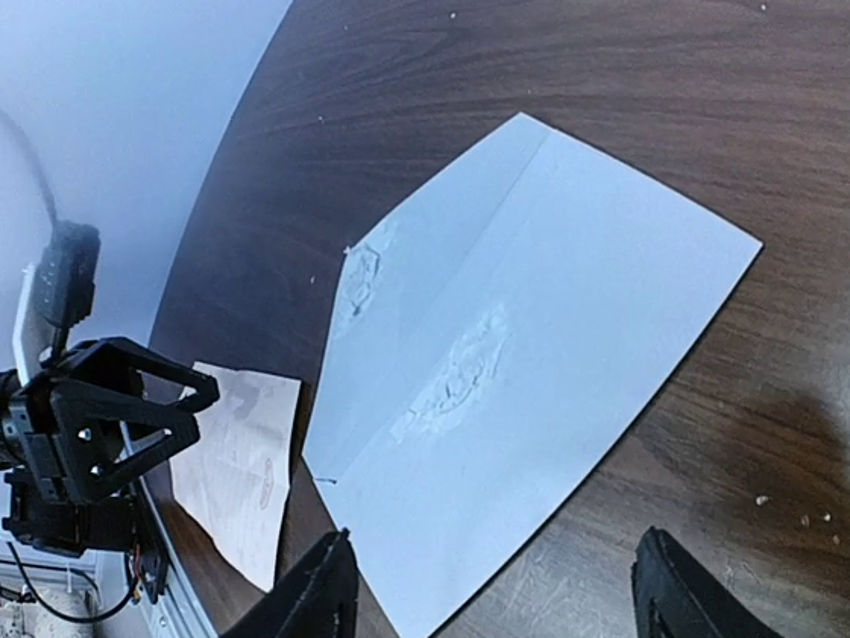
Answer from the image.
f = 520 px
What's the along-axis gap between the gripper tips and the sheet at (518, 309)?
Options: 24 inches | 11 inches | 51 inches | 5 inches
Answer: 5 inches
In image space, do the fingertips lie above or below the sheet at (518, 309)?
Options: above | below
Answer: below
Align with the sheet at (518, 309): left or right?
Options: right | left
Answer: right
